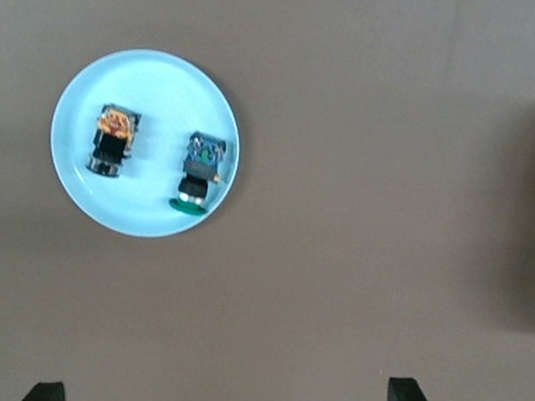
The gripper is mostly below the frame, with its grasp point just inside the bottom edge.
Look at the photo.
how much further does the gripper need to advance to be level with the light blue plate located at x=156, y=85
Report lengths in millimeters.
about 387 millimeters

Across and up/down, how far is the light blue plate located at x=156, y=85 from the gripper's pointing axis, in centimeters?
left by 9.8 centimeters and up by 12.9 centimeters

